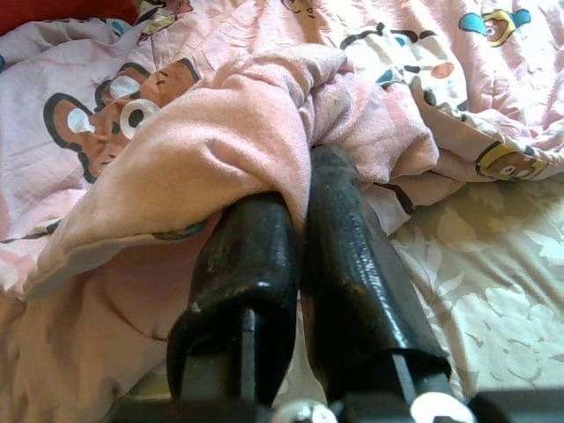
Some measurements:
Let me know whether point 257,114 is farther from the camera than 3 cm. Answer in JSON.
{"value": true}
